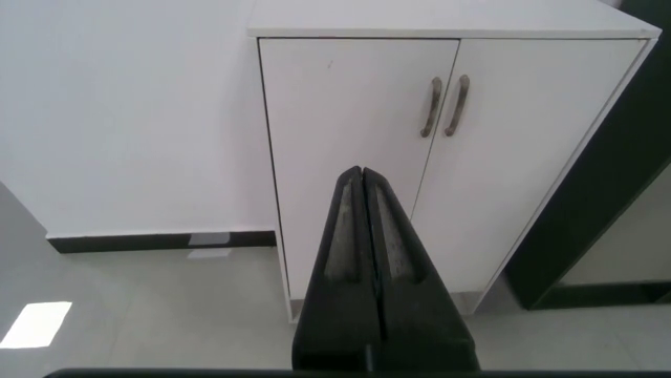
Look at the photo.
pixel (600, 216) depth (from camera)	67.9 cm
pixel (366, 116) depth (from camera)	46.2 cm
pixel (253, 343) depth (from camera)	82.7 cm
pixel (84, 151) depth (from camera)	70.9 cm
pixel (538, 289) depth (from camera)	86.1 cm
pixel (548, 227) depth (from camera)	81.7 cm
